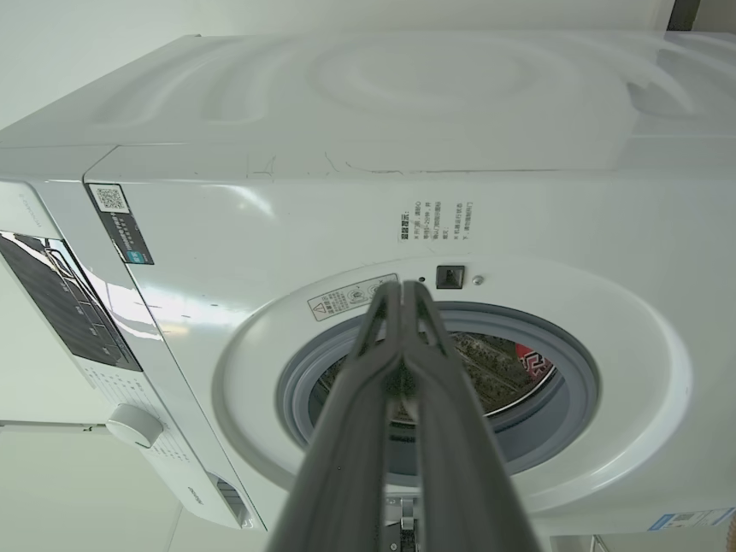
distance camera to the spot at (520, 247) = 29 centimetres.
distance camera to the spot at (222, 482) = 56 centimetres.
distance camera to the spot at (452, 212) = 28 centimetres.
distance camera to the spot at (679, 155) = 26 centimetres.
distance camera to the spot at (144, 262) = 33 centimetres.
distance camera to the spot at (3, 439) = 165 centimetres.
